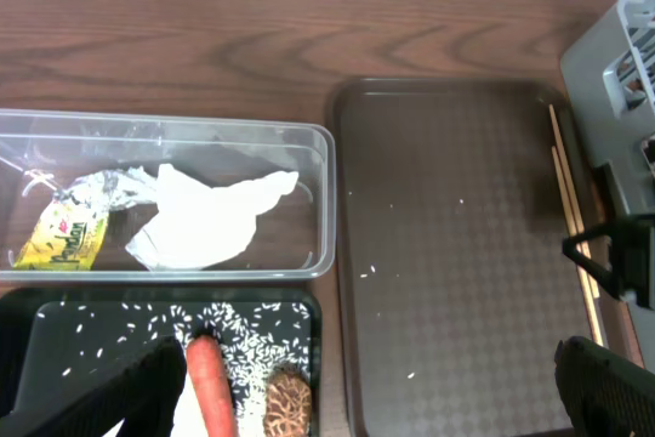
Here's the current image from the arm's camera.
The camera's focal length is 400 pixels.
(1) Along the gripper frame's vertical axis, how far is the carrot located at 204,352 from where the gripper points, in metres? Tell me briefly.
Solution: Move 0.181 m down.
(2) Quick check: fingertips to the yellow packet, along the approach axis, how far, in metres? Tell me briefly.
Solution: About 0.210 m, forward only.
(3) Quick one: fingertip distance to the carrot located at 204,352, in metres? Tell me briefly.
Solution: Something like 0.296 m.
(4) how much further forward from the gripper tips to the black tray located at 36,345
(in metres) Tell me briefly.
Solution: About 0.190 m.
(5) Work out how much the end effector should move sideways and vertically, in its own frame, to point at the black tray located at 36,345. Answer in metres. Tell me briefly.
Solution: Shift 0.299 m left and 0.182 m down.
